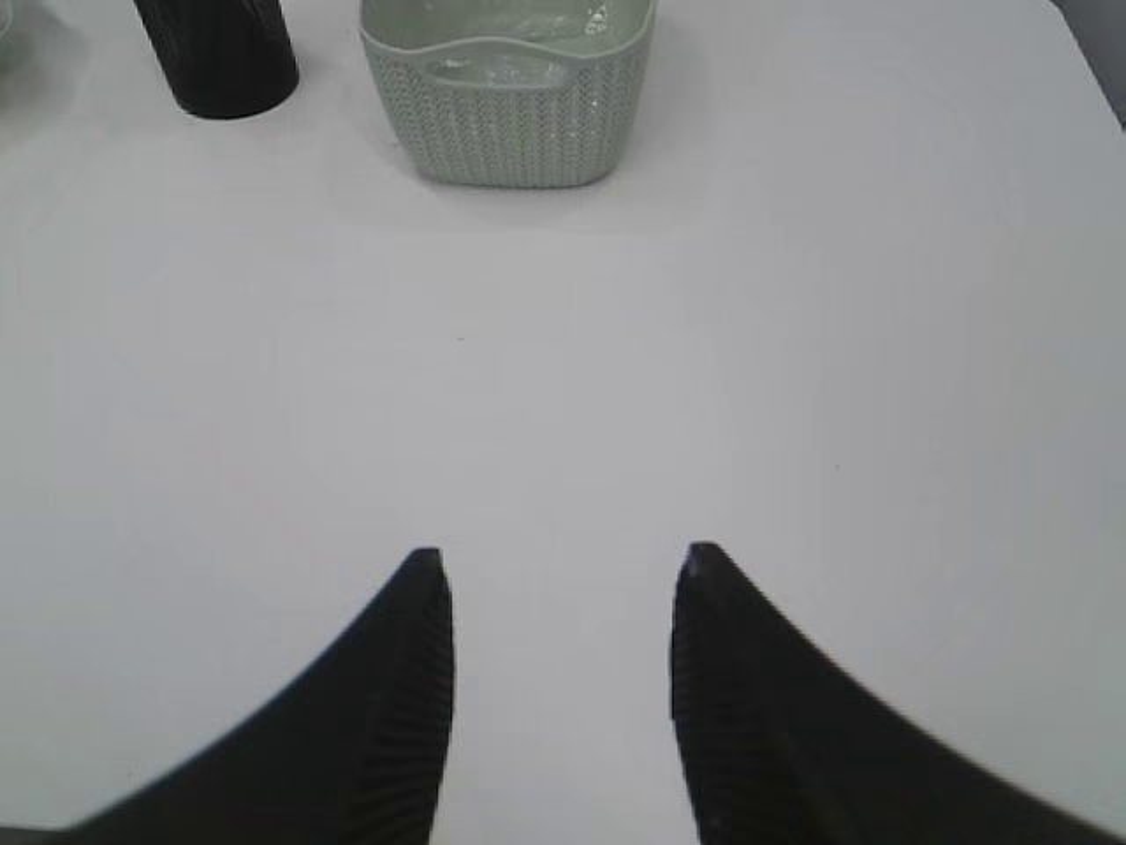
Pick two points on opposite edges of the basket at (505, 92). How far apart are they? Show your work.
True span ≈ 13.3 cm
Opposite edges: (380, 94), (639, 94)
Span in the image = 639 − 380 = 259 px
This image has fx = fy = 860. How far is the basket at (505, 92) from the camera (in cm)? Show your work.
Depth = focal length × true span / span in the image = 860 × 13.3 / 259 = 44.2 cm
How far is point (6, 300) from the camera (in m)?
0.449
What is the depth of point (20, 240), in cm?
47.5
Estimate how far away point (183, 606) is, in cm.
34.9
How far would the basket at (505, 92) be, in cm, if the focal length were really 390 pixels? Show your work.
Depth = focal length × true span / span in the image = 390 × 13.3 / 259 = 20.0 cm
